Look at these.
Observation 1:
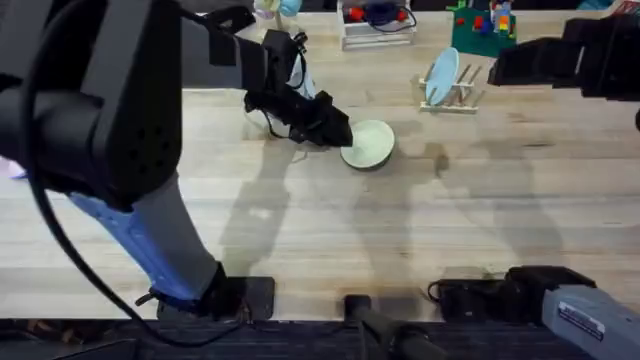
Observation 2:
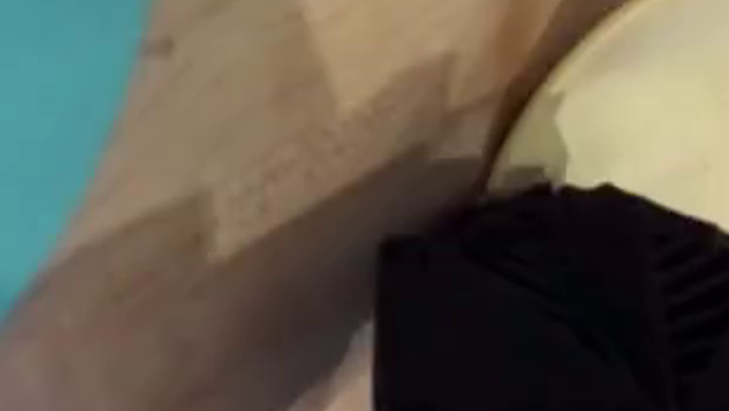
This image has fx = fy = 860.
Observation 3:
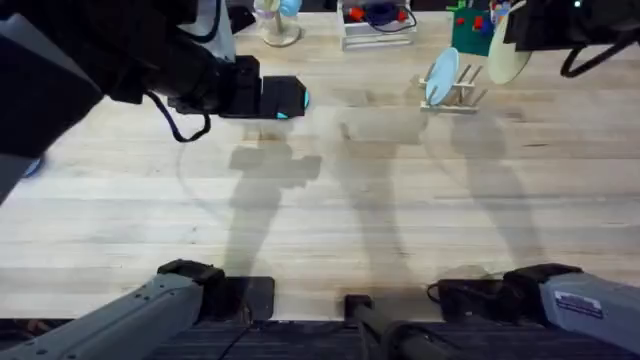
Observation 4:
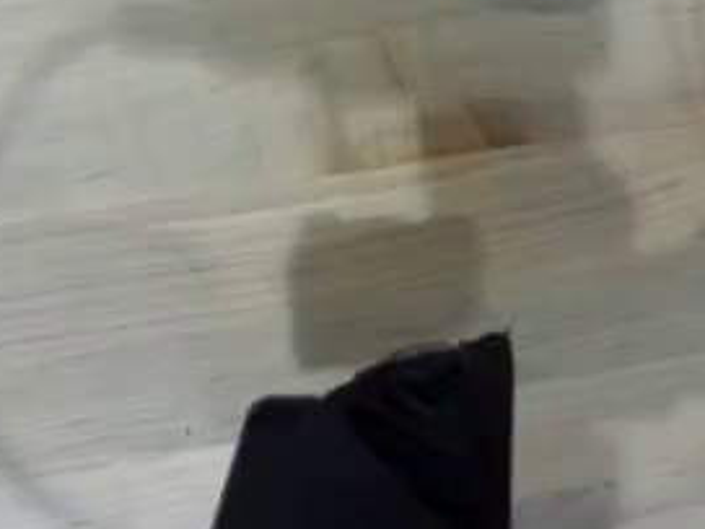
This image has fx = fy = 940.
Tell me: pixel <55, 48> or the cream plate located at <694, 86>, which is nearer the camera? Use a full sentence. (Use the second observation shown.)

Looking at pixel <55, 48> and the cream plate located at <694, 86>, the camera sits closer to pixel <55, 48>.

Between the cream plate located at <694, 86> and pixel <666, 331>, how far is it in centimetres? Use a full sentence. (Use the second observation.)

In the real scene, pixel <666, 331> and the cream plate located at <694, 86> are separated by 7.4 centimeters, point to point.

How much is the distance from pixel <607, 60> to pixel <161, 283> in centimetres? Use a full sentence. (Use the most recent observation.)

The Euclidean distance from pixel <607, 60> to pixel <161, 283> measures 18.1 centimeters.

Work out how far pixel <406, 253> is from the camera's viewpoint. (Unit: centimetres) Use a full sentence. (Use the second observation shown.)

The z-distance from the camera to pixel <406, 253> is 16.3 centimeters.

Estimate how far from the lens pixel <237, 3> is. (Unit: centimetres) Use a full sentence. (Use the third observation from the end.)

The range from the camera to pixel <237, 3> is 10.7 centimeters.

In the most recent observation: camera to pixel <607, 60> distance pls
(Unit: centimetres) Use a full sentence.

In camera coordinates, pixel <607, 60> has a depth of 34.1 centimeters.

